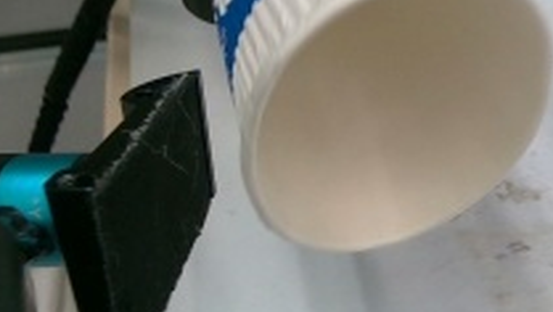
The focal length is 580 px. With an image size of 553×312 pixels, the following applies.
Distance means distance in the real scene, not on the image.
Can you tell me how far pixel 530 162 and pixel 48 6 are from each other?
1392 mm

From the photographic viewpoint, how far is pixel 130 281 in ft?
0.269

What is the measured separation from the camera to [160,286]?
90 millimetres

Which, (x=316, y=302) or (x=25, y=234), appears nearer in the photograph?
(x=25, y=234)

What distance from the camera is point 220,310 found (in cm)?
24.0

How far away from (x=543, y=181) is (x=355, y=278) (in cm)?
10.4

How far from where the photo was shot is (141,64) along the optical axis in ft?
1.187

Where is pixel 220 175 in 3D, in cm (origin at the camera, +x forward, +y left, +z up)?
(29.0, 2.6, -0.9)

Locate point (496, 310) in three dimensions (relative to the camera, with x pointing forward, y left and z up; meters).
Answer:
(0.220, -0.087, -0.062)

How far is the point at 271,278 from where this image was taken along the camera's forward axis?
24.6 centimetres

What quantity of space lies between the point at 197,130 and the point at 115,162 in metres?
0.027

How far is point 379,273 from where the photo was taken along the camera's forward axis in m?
0.240

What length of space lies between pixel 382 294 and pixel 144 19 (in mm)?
256

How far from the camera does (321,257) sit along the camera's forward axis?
24.9cm

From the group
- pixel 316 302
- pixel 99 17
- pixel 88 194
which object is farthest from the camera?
pixel 99 17

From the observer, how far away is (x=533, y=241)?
0.239 m

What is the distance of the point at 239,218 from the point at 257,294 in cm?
4.1

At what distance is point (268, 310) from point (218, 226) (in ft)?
0.165

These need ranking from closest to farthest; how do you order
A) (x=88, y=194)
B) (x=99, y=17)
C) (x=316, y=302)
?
1. (x=88, y=194)
2. (x=316, y=302)
3. (x=99, y=17)

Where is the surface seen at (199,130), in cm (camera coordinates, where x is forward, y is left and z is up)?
(10.5, 1.3, 0.5)

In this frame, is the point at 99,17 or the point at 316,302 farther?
the point at 99,17

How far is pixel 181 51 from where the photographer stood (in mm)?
367
